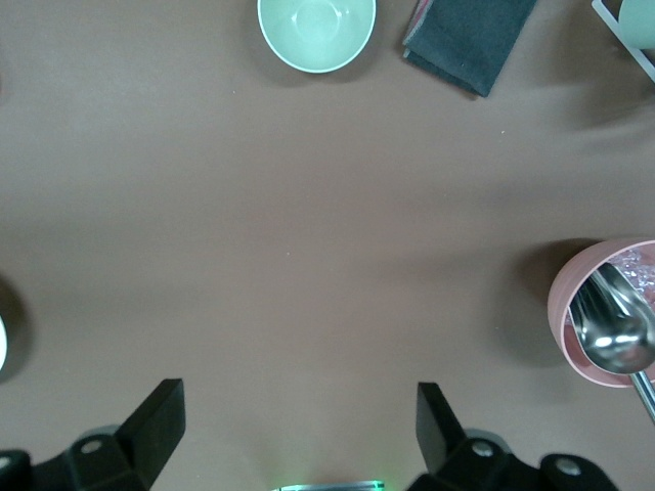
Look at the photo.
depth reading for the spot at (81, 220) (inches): 20.2
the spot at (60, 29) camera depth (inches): 17.6
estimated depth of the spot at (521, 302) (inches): 22.2
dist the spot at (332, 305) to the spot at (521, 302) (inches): 10.7
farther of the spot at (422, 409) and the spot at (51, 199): spot at (51, 199)
